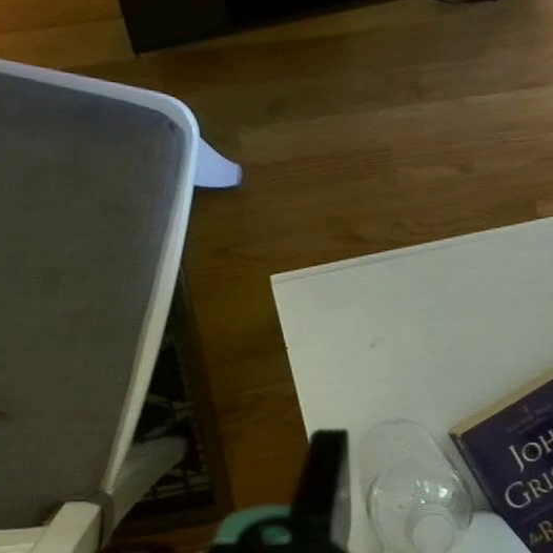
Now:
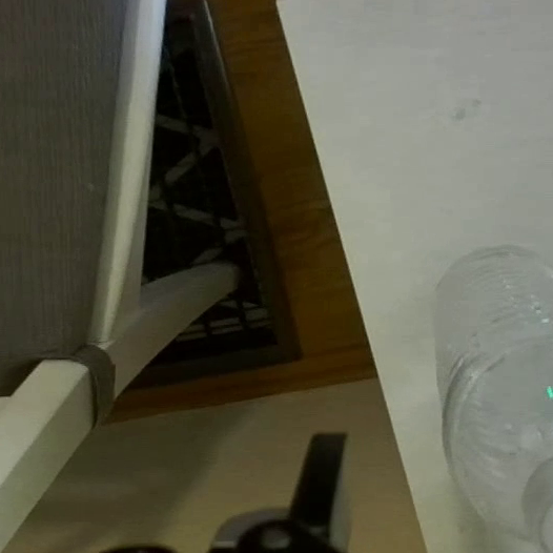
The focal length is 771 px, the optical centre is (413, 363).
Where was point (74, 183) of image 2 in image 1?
[106, 376]
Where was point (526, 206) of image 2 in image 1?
[411, 396]
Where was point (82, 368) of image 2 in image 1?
[96, 507]
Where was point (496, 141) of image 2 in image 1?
[394, 359]
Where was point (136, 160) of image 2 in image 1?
[149, 361]
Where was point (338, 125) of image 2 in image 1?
[303, 349]
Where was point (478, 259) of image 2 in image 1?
[384, 425]
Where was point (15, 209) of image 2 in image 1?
[62, 393]
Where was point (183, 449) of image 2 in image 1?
out of view
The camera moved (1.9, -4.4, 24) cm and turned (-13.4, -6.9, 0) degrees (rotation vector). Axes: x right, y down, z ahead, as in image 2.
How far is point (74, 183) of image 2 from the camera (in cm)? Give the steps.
Match in image 1: (106, 376)
Lens distortion: small
Without the rotation = (106, 376) rotated by (13.4, 6.9, 0) degrees = (204, 196)
Shift in x = 204 - 74 = 130 px
Pixels from centre = 204 - 413 = -209 px
Depth = (focal length · move right - pixels from centre · move ahead) / shift = (771 · 1.9 - (-209) · 24) / 130 = (1464.9 - (-5016)) / 130 = 6480.9 / 130 = 49.9 cm
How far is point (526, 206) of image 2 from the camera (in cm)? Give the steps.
Match in image 1: (411, 396)
Lens distortion: small
Without the rotation = (411, 396) rotated by (13.4, 6.9, 0) degrees = (505, 213)
Shift in x = 505 - 526 = -21 px
Pixels from centre = 505 - 413 = 92 px
Depth = (focal length · move right - pixels from centre · move ahead) / shift = (771 · 1.9 - 92 · 24) / (-21) = (1464.9 - 2208) / (-21) = -743.1 / (-21) = 35.4 cm
